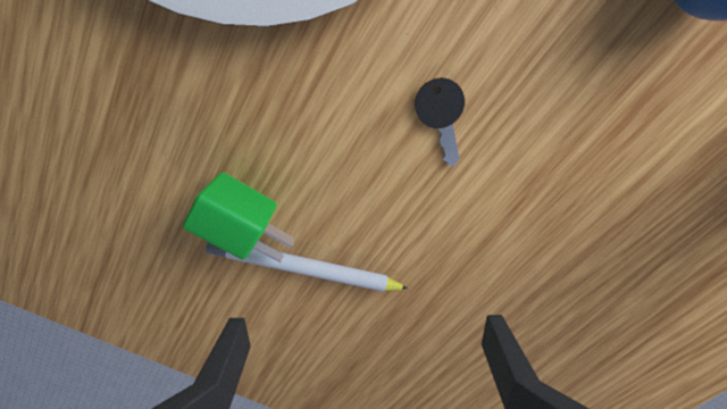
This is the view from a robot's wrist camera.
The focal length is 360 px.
The 3D distance between the key located at (442, 113) and the charger located at (234, 218) comes to 5 in.
Between the pen located at (316, 269) and the charger located at (234, 218), the one that lies farther from the camera is the pen.
From the camera, the point at (46, 345) is more distant than the key located at (442, 113) by 49 in.
In this photo, of the point at (168, 69) and the point at (64, 194), the one closer to the camera is the point at (168, 69).
Of the point at (582, 15) and the point at (618, 243), the one sitting further away is the point at (618, 243).
The difference in camera distance, the point at (475, 401) minus the point at (370, 56), is 5 in.
Between the point at (370, 56) and the pen located at (316, 269), the distance is 5 in.
